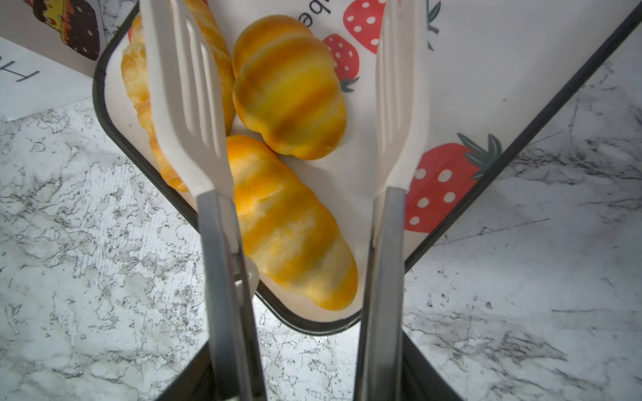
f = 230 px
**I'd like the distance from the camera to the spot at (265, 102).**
approx. 12.5 cm

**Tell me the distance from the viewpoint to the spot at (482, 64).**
approx. 14.9 cm

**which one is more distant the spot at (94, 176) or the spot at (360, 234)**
the spot at (94, 176)

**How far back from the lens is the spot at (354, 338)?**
approx. 16.6 cm

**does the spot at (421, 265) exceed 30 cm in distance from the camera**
no

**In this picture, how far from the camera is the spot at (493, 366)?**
approx. 15.3 cm

